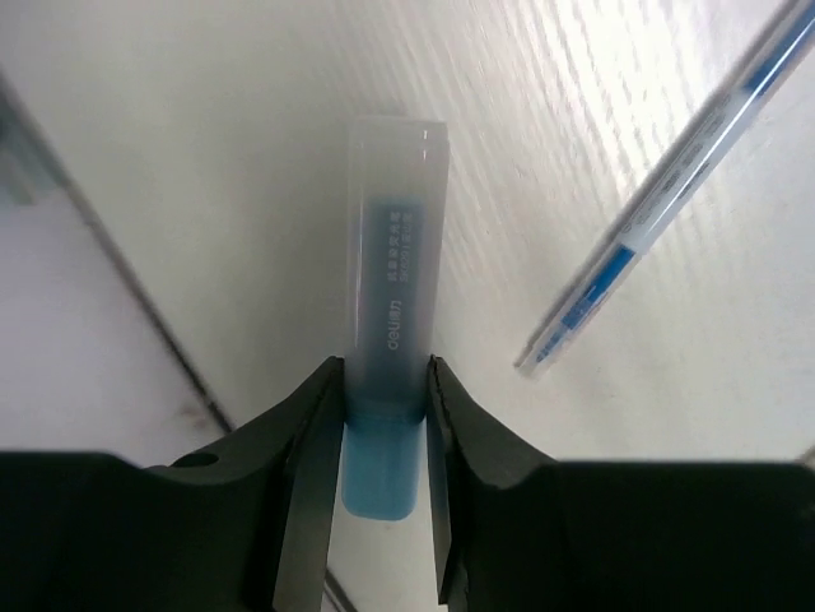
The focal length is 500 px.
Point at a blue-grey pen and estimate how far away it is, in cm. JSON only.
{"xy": [731, 109], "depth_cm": 13.7}
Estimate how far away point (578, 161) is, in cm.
14.7
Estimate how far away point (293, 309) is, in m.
0.176
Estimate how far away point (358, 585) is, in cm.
22.5
